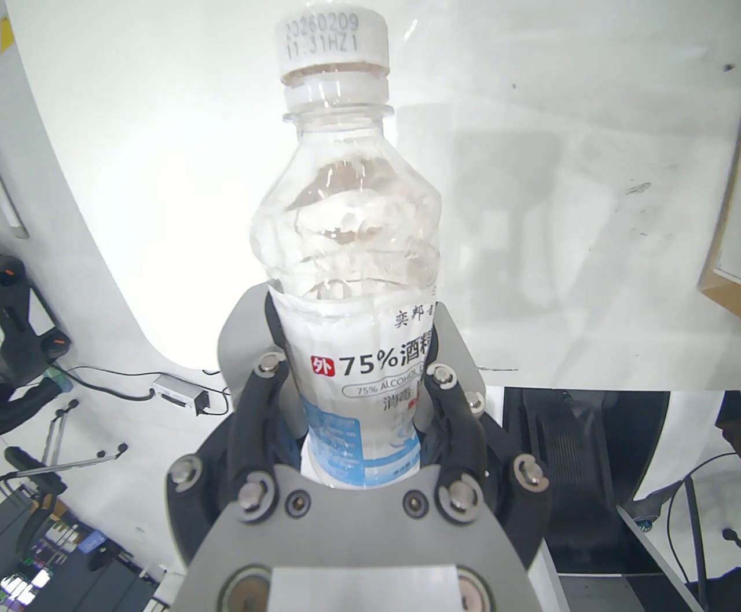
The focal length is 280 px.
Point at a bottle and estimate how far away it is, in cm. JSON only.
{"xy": [343, 235], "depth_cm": 7.4}
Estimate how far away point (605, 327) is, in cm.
14.7
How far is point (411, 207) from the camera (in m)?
0.08
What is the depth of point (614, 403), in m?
0.57
